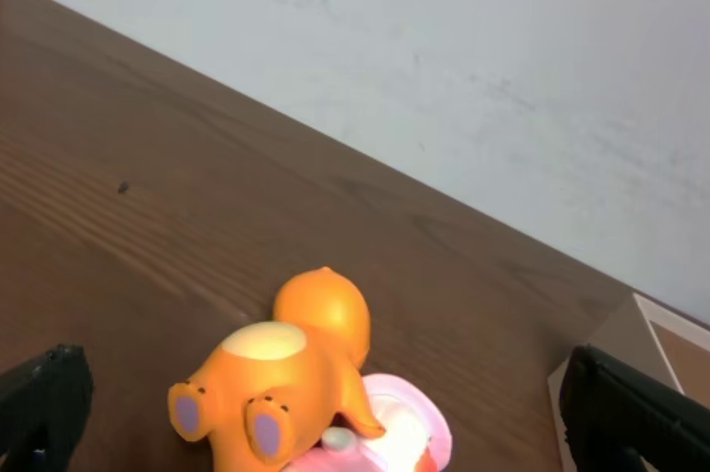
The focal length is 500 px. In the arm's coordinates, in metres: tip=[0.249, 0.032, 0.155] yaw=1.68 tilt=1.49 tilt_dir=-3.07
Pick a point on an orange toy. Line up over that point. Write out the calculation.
Orange toy: at (272, 386)
Spot straight below the gripper: below the picture
Error right in the picture ≈ 0.022 m
Error up in the picture ≈ 0.076 m
Picture right, in the arm's axes = (cos(yaw), sin(yaw)) = (cos(1.68), sin(1.68)) = (-0.109, 0.994)
Picture up, in the arm's axes = (-sin(yaw), cos(yaw)) = (-0.994, -0.109)
Move = error right · picture right + error up · picture up = 0.022 · (-0.109, 0.994) + 0.076 · (-0.994, -0.109) = (-0.078, 0.014) m
Target = tip + move = (0.249, 0.032) + (-0.078, 0.014) = (0.171, 0.046) m
Length of the move = √((-0.078)² + 0.014²) = 0.079 m
Lined up before the move (within 0.02 m)? 0.079 ≥ 0.02, so no
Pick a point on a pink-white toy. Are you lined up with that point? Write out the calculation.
Pink-white toy: at (411, 449)
Spot straight below the gripper: below the picture
Error right in the picture ≈ 0.100 m
Error up in the picture ≈ 0.077 m
Picture right, in the arm's axes = (cos(yaw), sin(yaw)) = (cos(1.68), sin(1.68)) = (-0.109, 0.994)
Picture up, in the arm's axes = (-sin(yaw), cos(yaw)) = (-0.994, -0.109)
Move = error right · picture right + error up · picture up = 0.100 · (-0.109, 0.994) + 0.077 · (-0.994, -0.109) = (-0.087, 0.091) m
Target = tip + move = (0.249, 0.032) + (-0.087, 0.091) = (0.162, 0.123) m
Length of the move = √((-0.087)² + 0.091²) = 0.126 m
Lined up (within 0.02 m)? 0.126 ≥ 0.02, so no
